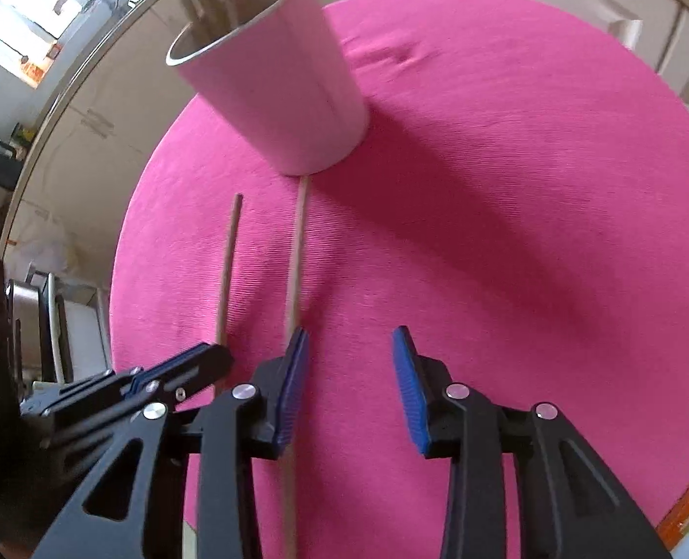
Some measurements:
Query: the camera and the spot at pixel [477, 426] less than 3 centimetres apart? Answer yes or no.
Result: No.
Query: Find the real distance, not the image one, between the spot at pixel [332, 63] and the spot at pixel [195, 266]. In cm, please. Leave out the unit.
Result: 16.2
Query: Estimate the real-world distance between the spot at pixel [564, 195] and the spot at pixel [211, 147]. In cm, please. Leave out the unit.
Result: 26.3
